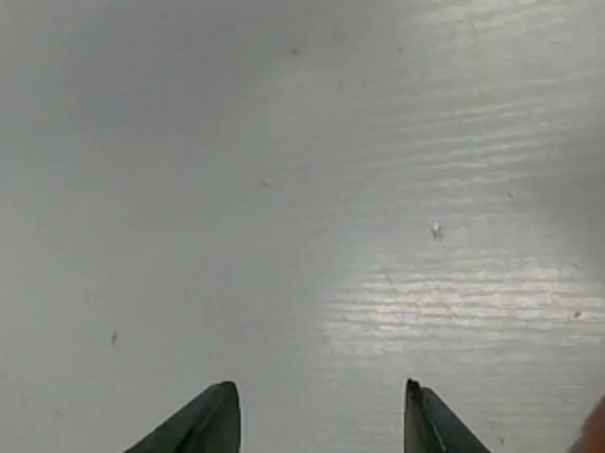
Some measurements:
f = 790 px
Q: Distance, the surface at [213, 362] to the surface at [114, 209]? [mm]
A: 67 mm
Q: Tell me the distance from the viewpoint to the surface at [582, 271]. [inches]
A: 7.9 in
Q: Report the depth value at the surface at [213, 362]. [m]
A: 0.280 m
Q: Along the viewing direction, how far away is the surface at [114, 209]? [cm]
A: 29.2 cm
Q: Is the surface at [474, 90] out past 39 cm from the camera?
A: No
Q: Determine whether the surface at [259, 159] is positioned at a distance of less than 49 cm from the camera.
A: Yes
